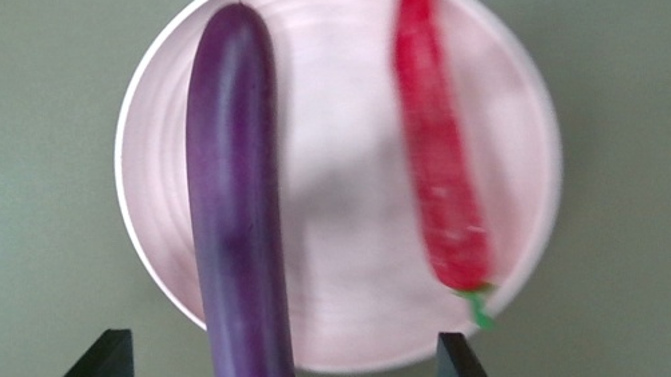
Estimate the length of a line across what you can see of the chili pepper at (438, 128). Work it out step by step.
Physical span ≈ 2.4 cm
Edges: (403, 135), (458, 125)
Apparent span = √((458 − 403)² + (135 − 125)²) = 56 px
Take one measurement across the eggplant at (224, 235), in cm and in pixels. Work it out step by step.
Physical span ≈ 3.8 cm
Edges: (194, 238), (279, 231)
Apparent span = √((279 − 194)² + (238 − 231)²) = 85 px
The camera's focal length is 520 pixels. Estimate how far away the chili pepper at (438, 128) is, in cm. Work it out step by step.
Distance = focal length × physical span / apparent span = 520 × 2.4 / 56 = 22.3 cm
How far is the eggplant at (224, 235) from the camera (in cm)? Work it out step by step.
Distance = focal length × physical span / apparent span = 520 × 3.8 / 85 = 23.2 cm
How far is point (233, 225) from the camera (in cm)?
22.2
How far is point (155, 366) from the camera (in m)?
0.305
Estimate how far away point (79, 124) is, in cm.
26.4
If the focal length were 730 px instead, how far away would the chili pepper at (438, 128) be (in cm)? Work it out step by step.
Distance = focal length × physical span / apparent span = 730 × 2.4 / 56 = 31.3 cm
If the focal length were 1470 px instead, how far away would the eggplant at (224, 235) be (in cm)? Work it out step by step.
Distance = focal length × physical span / apparent span = 1470 × 3.8 / 85 = 65.7 cm
